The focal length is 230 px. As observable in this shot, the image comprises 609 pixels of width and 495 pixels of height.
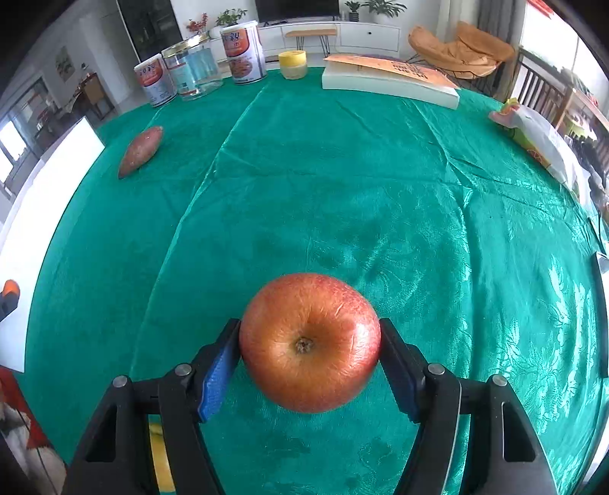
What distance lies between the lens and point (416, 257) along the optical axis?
6.00 inches

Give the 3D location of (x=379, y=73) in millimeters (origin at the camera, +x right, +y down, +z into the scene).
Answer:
(102, -273, 247)

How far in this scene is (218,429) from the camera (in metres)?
0.114

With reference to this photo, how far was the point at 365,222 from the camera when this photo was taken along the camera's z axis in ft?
0.551

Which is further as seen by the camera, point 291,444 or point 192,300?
point 192,300

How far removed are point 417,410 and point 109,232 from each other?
0.305 meters

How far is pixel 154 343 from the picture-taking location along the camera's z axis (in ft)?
0.460

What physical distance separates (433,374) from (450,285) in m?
0.092

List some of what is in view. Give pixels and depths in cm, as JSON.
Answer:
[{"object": "green table", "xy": [380, 198], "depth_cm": 17.7}, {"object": "apple", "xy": [309, 347], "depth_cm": 9.0}]

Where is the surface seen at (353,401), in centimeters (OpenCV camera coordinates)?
(2.6, 8.0, 11.8)

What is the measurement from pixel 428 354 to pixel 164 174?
0.996 feet

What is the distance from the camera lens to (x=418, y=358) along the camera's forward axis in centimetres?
8.2

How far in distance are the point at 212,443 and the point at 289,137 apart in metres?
0.274

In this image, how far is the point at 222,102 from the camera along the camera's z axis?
28.9 cm

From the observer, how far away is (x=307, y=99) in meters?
0.262

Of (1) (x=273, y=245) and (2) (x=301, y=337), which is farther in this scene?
(1) (x=273, y=245)

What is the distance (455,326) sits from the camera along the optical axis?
129mm

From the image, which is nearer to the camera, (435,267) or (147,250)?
(435,267)
